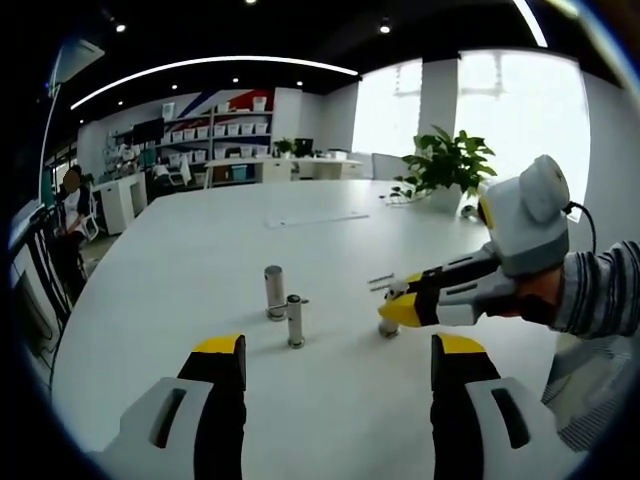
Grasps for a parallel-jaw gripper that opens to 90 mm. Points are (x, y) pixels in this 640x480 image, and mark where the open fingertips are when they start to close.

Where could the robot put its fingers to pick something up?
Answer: [[272, 320], [322, 325]]

